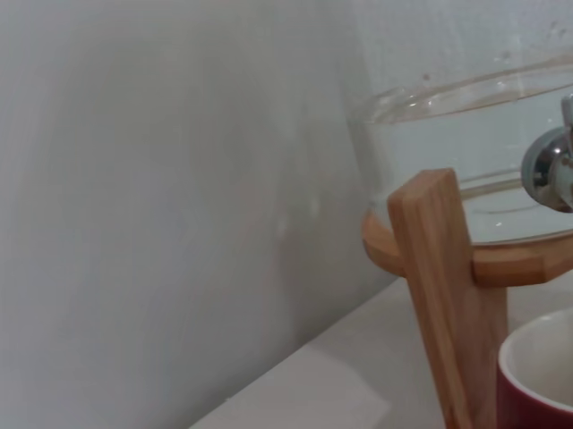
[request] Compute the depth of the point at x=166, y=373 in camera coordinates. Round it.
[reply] 35 centimeters
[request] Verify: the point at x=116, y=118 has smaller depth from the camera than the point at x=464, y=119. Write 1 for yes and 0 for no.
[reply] 0
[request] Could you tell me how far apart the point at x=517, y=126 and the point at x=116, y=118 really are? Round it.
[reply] 21 centimeters
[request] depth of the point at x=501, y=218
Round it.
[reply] 24 centimeters
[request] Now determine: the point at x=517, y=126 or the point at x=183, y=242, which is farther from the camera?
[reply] the point at x=183, y=242
